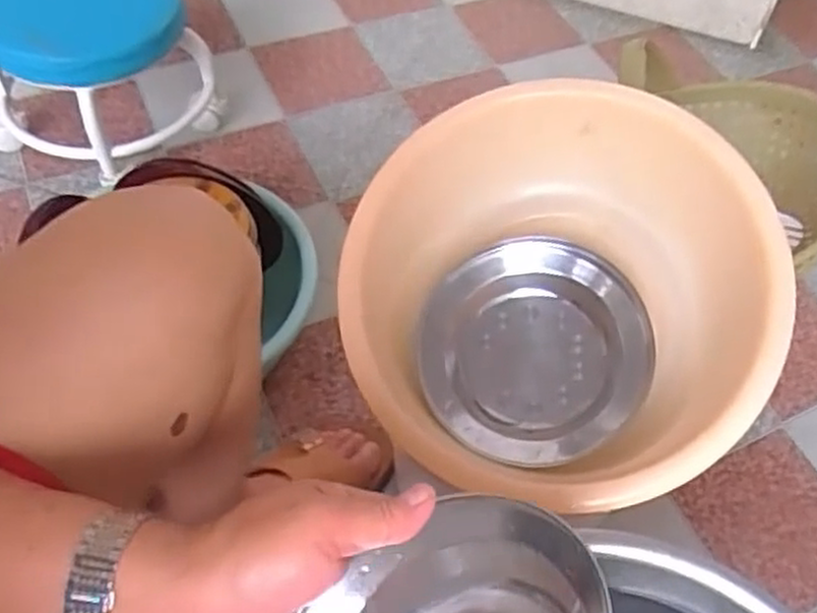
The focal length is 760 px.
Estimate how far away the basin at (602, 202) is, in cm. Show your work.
Endpoints: (337, 295), (797, 295)
Actual size ≈ 38.2 cm
Size in the image = 797 − 337 = 460 px
Depth = focal length × actual size / size in the image = 760 × 38.2 / 460 = 63.1 cm
